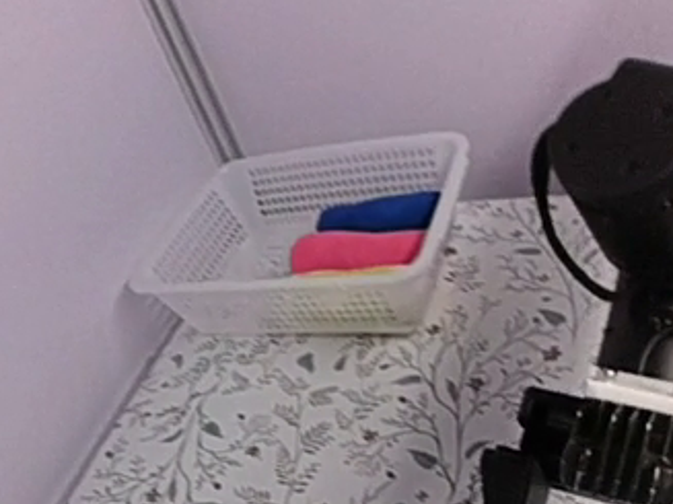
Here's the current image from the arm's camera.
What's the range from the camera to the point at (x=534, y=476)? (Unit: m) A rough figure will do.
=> ~0.25 metres
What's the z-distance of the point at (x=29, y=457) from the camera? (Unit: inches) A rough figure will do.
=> ~25 inches
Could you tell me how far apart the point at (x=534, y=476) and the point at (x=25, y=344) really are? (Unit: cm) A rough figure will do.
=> ~56 centimetres
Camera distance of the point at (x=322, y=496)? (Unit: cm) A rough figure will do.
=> ~57 centimetres
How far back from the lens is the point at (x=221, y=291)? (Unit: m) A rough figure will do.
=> ~0.69 metres
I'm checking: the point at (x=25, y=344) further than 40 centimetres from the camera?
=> yes
